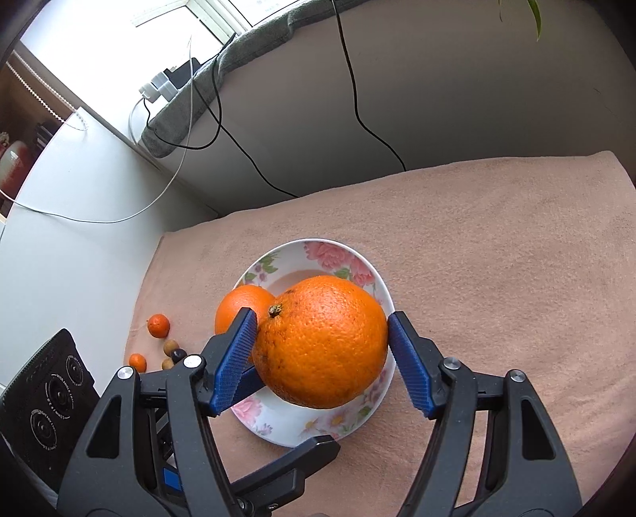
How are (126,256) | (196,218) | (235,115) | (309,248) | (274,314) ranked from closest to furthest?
(274,314) < (309,248) < (235,115) < (126,256) < (196,218)

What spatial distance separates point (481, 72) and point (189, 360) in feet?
1.287

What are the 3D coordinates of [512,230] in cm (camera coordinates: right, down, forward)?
(16.1, -1.8, 15.7)

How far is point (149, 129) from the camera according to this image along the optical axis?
37.2 cm

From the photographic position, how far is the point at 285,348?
0.098 m

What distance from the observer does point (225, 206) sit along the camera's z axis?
0.610 meters

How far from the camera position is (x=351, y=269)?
19.3 cm

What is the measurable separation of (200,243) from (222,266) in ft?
0.317

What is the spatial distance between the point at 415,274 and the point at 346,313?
11.1 cm

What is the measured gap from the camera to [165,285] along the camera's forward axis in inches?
15.82

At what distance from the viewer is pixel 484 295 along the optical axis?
15.3 centimetres

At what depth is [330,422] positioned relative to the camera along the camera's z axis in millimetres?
145

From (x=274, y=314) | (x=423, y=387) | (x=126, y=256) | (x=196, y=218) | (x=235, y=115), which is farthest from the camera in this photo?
(x=196, y=218)

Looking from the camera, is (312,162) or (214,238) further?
(312,162)

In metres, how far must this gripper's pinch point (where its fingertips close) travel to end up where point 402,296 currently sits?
0.088

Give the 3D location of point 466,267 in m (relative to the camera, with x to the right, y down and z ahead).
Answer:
(0.116, 0.013, 0.168)

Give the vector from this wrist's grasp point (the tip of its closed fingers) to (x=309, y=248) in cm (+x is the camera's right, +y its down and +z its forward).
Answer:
(-0.9, -3.9, 9.0)

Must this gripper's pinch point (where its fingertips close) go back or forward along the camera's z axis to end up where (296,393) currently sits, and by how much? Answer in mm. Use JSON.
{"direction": "back", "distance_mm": 34}

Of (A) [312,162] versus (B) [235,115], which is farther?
(A) [312,162]

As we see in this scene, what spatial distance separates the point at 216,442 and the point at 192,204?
570 millimetres

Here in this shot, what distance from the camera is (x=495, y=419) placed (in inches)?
2.10

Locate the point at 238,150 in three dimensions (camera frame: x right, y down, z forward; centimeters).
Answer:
(-14.9, -18.8, 40.9)

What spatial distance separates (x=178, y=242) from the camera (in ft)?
1.438

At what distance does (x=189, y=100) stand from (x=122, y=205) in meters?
0.286

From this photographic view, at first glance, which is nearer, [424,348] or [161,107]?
[424,348]

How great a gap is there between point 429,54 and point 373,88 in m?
0.092

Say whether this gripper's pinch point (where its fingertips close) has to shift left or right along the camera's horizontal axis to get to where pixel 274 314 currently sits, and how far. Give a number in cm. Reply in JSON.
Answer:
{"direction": "left", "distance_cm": 2.2}
